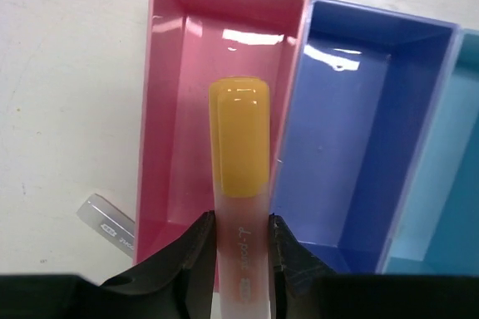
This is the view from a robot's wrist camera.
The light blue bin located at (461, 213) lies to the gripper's right.
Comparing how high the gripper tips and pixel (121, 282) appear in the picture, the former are higher.
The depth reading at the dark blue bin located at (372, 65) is 22 centimeters.
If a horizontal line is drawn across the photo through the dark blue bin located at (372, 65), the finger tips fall below it.
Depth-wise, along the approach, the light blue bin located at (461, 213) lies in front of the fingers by 5 centimeters.
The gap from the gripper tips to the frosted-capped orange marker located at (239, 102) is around 6 centimeters.
